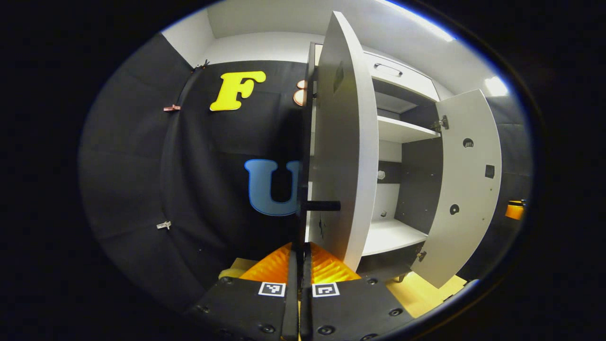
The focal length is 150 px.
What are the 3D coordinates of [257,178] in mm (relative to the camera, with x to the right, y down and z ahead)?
(-238, 26, 721)

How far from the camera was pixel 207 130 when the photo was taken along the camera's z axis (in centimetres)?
63.7

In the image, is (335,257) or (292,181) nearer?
(335,257)

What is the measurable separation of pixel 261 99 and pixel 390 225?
0.955m

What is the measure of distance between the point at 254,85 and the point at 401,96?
2.353ft

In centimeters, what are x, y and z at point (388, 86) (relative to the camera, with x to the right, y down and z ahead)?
(28.3, -34.1, 38.7)

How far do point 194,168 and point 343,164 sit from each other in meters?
0.798

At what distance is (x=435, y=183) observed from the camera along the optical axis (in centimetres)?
42.9

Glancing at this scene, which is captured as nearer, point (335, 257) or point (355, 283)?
point (355, 283)

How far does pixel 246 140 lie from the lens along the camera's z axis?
2.268ft

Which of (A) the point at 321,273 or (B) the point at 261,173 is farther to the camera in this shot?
(B) the point at 261,173

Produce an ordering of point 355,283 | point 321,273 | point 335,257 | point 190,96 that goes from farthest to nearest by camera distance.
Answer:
point 190,96
point 335,257
point 321,273
point 355,283

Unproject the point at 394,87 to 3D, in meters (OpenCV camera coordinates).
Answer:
(0.308, -0.339, 0.384)

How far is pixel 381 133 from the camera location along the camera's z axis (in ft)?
1.772

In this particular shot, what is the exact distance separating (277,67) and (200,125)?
0.573 m

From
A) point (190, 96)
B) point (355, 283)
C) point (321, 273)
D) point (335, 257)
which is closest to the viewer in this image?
point (355, 283)

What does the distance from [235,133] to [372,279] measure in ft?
2.566

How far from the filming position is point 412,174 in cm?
58.9

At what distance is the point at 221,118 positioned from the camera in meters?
0.648

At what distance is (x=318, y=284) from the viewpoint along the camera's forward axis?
63mm

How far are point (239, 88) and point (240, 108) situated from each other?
5.68 inches

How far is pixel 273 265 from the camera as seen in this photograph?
0.090m

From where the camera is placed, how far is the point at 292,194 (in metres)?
0.762
